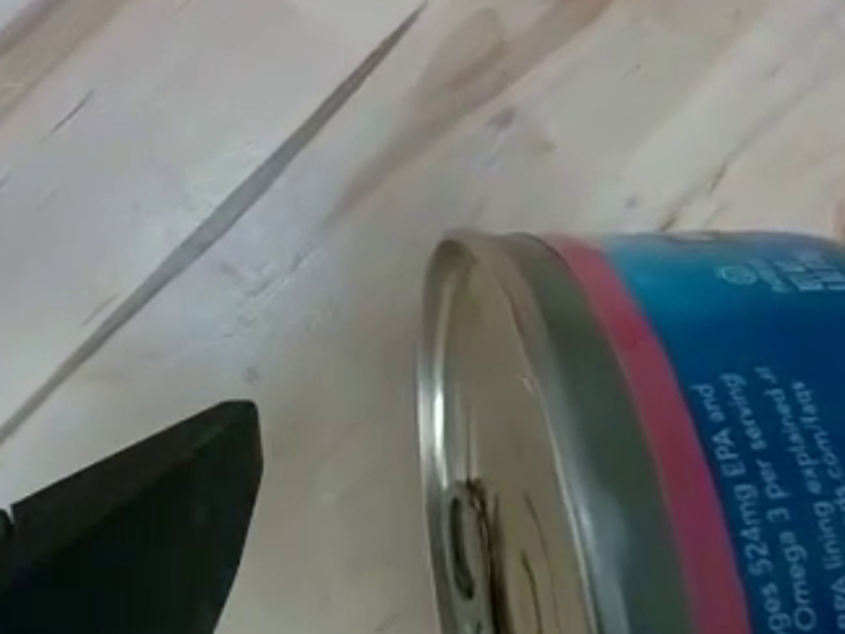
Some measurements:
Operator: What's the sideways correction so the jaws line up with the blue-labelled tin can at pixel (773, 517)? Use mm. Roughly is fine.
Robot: 10 to the right
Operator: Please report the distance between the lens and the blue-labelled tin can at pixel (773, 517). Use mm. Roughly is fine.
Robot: 65
